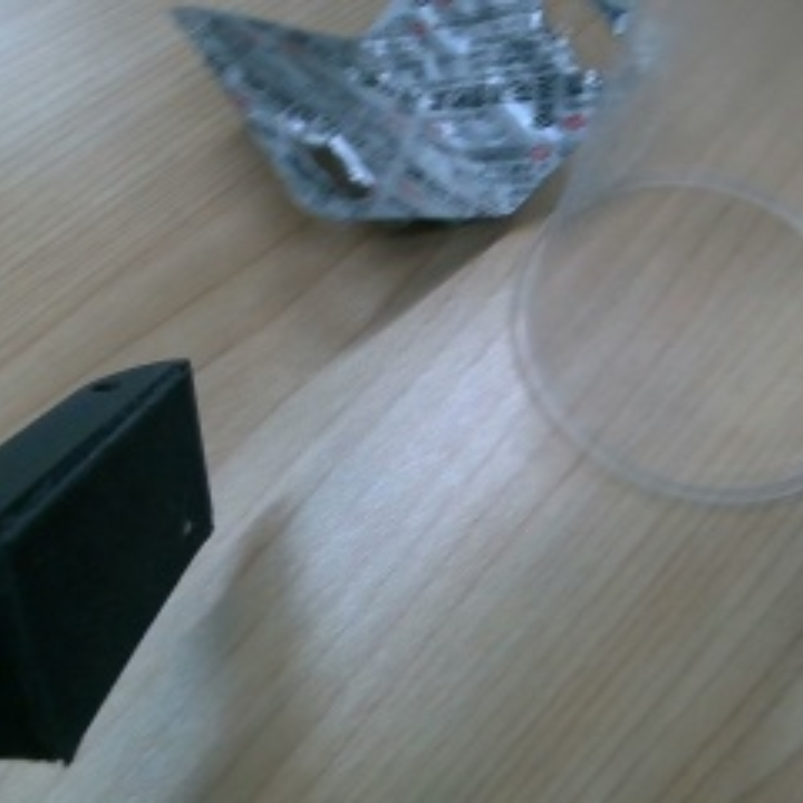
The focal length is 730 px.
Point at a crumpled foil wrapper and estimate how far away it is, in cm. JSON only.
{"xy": [409, 108], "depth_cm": 14.8}
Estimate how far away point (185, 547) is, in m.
0.089
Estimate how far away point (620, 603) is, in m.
0.114
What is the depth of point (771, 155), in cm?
15.5
